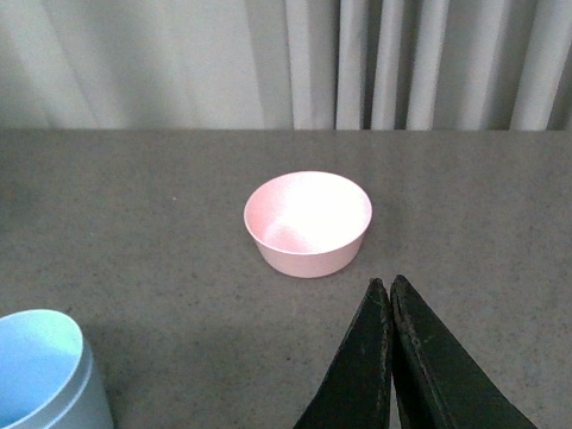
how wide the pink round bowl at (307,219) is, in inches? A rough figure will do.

5 inches

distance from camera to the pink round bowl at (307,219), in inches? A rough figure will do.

20 inches

